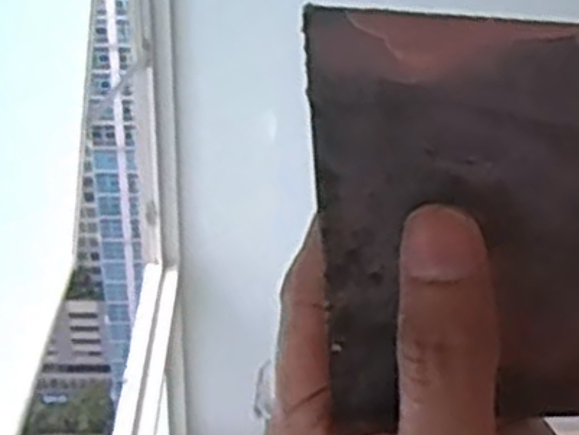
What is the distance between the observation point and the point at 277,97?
183.0cm

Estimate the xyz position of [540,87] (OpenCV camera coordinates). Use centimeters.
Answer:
(5.7, -2.9, 21.9)

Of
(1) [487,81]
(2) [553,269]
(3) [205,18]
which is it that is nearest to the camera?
(1) [487,81]

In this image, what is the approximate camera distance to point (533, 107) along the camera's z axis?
0.723 feet

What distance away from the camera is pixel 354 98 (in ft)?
0.70

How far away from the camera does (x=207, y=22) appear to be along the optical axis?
1744mm

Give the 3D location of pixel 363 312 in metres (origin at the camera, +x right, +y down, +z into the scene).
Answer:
(0.017, 0.022, 0.231)

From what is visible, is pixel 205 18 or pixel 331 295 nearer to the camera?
pixel 331 295

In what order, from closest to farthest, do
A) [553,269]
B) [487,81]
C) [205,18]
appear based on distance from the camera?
[487,81] < [553,269] < [205,18]

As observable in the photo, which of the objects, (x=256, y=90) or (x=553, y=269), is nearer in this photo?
(x=553, y=269)

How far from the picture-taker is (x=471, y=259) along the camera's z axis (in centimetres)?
21.8

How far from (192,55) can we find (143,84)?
0.338 feet

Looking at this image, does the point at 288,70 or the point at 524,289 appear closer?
the point at 524,289

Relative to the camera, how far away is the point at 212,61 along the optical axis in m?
1.78

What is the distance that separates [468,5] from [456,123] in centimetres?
173.4

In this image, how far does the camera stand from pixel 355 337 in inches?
9.18

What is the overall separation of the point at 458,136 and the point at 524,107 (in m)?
0.02

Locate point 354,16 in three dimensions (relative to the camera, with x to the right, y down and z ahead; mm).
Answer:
(14, -43, 207)

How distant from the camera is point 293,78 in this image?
182.7 cm

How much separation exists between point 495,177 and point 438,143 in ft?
0.06

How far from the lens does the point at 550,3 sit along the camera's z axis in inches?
73.17

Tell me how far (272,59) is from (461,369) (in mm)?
1650

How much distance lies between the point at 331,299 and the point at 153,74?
156.7 centimetres
